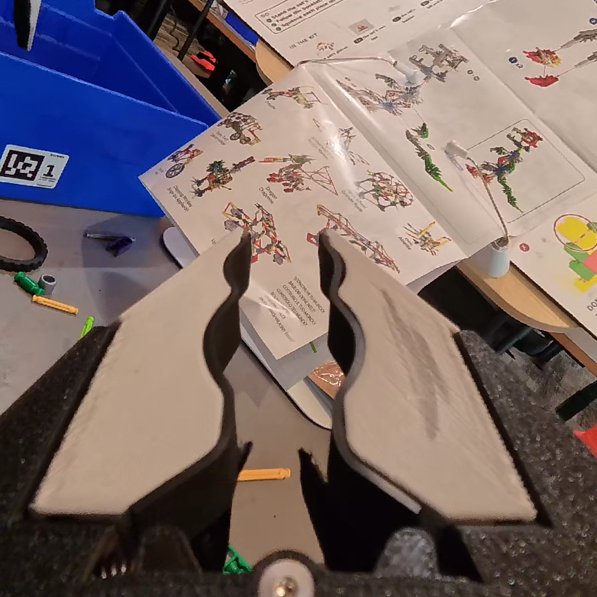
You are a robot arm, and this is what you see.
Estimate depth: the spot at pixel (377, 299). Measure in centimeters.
10.4 centimeters

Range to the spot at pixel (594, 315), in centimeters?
29.7 centimeters

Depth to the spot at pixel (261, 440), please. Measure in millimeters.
306 millimeters

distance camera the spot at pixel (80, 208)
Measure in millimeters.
367 millimeters

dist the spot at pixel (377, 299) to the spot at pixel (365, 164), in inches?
8.5 inches

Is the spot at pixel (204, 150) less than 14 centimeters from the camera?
No

